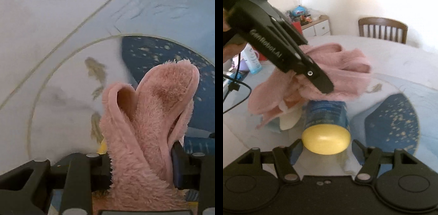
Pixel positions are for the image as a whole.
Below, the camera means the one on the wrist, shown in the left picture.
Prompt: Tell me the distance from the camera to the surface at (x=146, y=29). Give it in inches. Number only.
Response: 11.6

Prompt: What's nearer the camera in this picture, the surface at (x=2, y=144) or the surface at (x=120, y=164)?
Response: surface at (x=120, y=164)

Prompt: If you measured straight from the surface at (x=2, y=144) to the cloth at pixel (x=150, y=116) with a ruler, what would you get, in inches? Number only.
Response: 7.1

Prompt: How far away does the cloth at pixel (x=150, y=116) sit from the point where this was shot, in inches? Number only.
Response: 4.9

